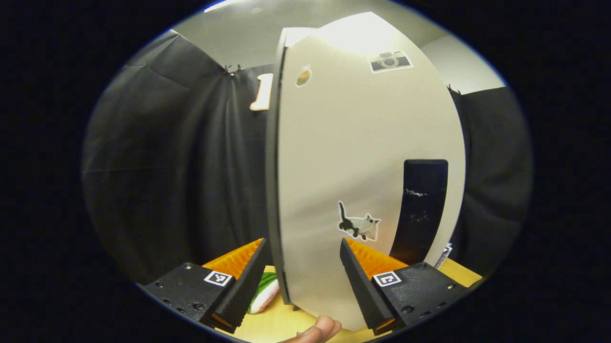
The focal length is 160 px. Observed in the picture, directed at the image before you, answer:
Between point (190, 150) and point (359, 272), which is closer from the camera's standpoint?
point (359, 272)

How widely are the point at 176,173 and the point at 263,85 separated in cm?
68.0

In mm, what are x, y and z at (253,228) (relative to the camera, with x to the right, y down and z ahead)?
(-275, 330, 727)

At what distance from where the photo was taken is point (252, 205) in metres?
0.728

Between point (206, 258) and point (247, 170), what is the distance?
1.762ft

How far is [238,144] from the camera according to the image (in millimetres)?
729

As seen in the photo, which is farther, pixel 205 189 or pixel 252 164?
pixel 252 164

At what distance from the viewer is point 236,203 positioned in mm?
719

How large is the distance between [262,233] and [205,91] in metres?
0.892

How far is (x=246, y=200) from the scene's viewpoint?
2.391 feet

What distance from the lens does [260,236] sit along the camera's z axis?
2.386 ft

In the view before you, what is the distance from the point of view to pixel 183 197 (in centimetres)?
43.2

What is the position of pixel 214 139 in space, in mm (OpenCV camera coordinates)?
(-465, -196, 661)

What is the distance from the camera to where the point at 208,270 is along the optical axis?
6.3 centimetres

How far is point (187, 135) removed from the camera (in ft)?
1.514

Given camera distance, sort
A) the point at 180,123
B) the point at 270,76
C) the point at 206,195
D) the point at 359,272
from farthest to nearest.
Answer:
the point at 270,76 > the point at 206,195 > the point at 180,123 > the point at 359,272

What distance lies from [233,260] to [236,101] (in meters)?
0.930

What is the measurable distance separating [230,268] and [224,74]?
1.077 metres

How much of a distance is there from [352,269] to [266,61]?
1.185 meters

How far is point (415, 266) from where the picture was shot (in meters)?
0.060

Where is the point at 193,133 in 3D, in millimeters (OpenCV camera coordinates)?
(-480, -195, 502)

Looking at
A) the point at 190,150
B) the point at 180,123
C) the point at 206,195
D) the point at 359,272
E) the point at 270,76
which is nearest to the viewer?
the point at 359,272

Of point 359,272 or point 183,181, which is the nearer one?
point 359,272
